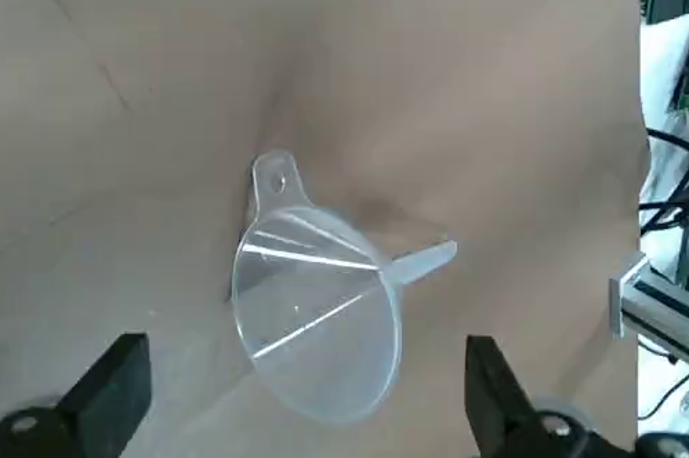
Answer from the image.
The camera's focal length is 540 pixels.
With 5.3 in more along my pointing direction, would I still be short of the funnel? Return JSON.
=> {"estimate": false}
Is the arm lined up on the funnel, give or take 0.4 in? Return JSON.
=> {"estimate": false}
